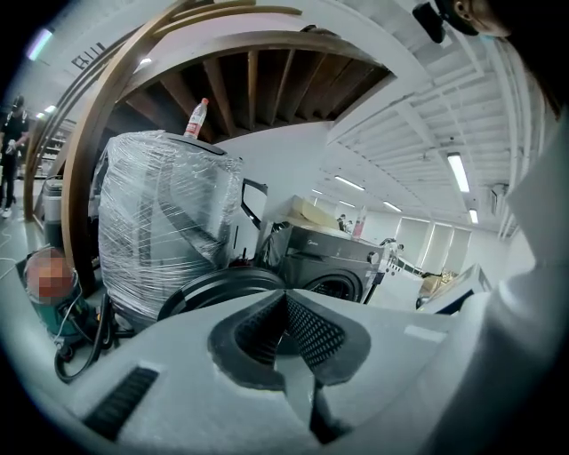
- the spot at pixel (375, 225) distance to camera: 228 in
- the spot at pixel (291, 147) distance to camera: 71 in
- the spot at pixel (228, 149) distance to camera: 61 in
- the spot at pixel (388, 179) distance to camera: 126 in
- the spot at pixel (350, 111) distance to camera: 54 in
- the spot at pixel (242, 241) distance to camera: 52 in
